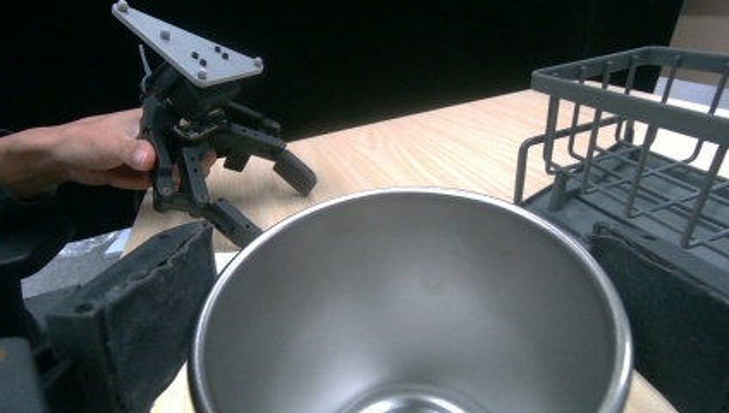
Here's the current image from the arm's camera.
farther from camera: the point at (487, 57) than the cup at pixel (413, 291)? Yes or no? -> yes
Distance of the point at (516, 40) from the lens? (Unit: mm) -> I'd say 1137 millimeters.
Which is the more faraway one, the point at (52, 95) or the point at (681, 183)? -> My answer is the point at (52, 95).
The point at (473, 293) is how far from the camera? (Unit: mm) -> About 102 millimeters.
Give the 3D distance separating the point at (31, 229) and the cup at pixel (413, 291). (Unit: mm) -> roughly 367 millimeters
How far does the point at (31, 229) lie from the point of view of this shot? (Unit: mm) -> 320 millimeters from the camera.
How far is the point at (487, 171) from where the picture was taken? (Unit: mm) -> Roughly 335 millimeters.
